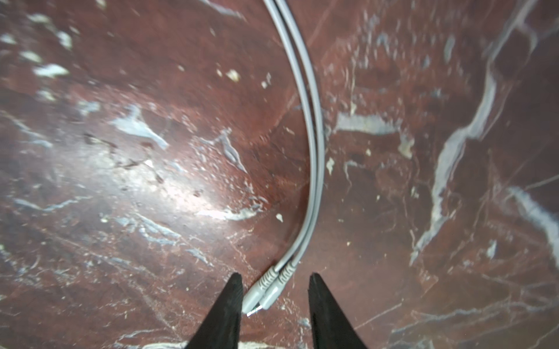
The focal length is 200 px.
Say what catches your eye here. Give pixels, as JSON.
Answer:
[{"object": "white cable", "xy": [320, 137]}]

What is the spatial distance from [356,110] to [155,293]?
0.521ft

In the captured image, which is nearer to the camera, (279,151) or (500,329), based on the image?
(279,151)

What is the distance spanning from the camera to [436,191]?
12.0 cm

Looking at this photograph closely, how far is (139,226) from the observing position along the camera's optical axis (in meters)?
0.111

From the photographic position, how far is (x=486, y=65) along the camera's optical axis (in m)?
0.099

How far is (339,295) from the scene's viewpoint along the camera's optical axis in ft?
0.460

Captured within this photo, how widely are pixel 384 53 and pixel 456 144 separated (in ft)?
0.216

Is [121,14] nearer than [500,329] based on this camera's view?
Yes

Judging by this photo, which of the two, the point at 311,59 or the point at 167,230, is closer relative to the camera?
the point at 311,59

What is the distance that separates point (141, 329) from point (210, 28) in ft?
0.588

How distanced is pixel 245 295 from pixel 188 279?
0.127 ft

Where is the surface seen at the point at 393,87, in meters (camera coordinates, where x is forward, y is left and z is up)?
(0.099, -0.060, 0.039)

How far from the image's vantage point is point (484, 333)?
0.168 m

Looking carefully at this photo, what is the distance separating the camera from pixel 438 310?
15.4 centimetres

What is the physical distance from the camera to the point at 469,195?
123 mm

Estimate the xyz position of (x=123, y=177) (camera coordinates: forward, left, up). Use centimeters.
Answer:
(10.2, 7.8, -0.3)

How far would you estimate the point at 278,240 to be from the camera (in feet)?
0.398
